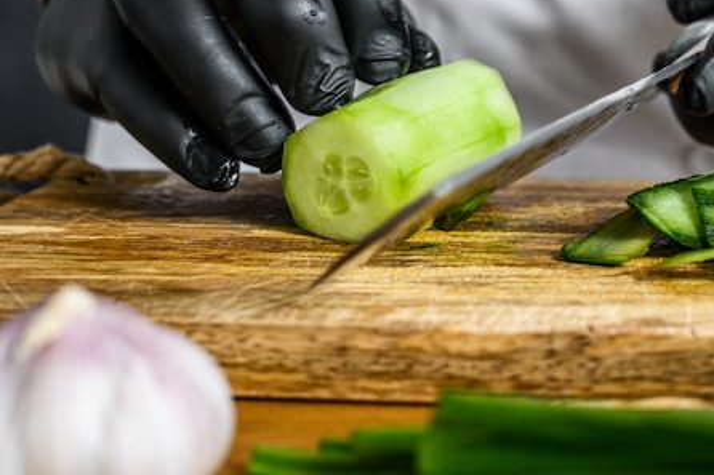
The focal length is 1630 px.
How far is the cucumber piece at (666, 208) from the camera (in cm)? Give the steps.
Opposite edges: (627, 203), (696, 204)
Physical size ≈ 2.2 cm
Size in pixels = √((696 − 627)² + (204 − 203)²) = 69 px
Distance from the camera = focal length × physical size / size in pixels = 1630 × 2.2 / 69 = 52.0 cm
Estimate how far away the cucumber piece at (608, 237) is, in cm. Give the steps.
Opposite edges: (568, 261), (643, 218)
Physical size ≈ 2.8 cm
Size in pixels = √((643 − 568)² + (261 − 218)²) = 86 px
Distance from the camera = focal length × physical size / size in pixels = 1630 × 2.8 / 86 = 53.1 cm
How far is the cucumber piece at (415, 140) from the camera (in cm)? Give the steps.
Opposite edges: (290, 211), (502, 77)
Physical size ≈ 8.3 cm
Size in pixels = √((502 − 290)² + (211 − 77)²) = 251 px
Distance from the camera = focal length × physical size / size in pixels = 1630 × 8.3 / 251 = 53.9 cm
